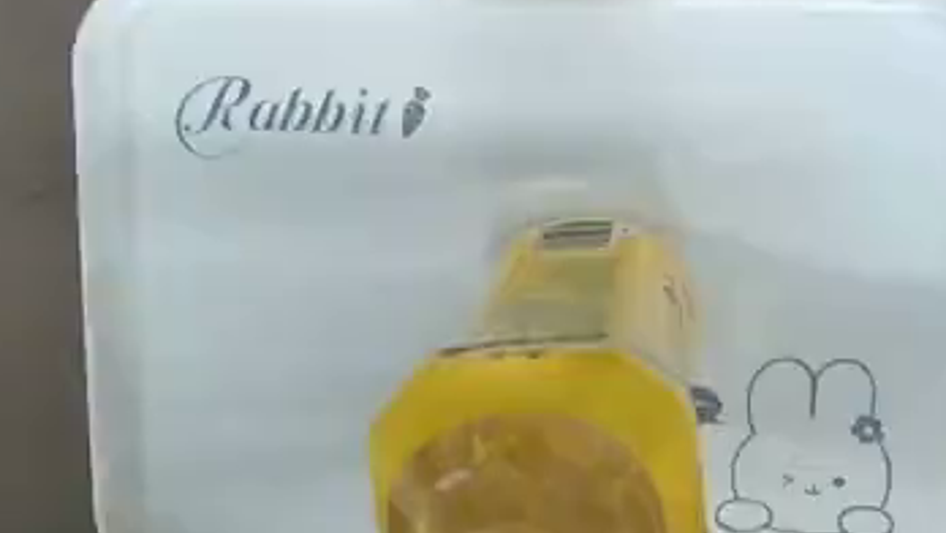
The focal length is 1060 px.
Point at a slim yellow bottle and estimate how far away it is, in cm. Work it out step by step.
Location: (536, 463)
Opposite edges: (379, 514), (699, 498)
Size in pixels = sqrt((699 - 379)^2 + (514 - 498)^2) = 320 px
True size: about 5.5 cm
Depth = focal length * true size / size in pixels = 1060 * 5.5 / 320 = 18.2 cm
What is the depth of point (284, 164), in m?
0.351
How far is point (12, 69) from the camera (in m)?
0.356
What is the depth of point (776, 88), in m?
0.333
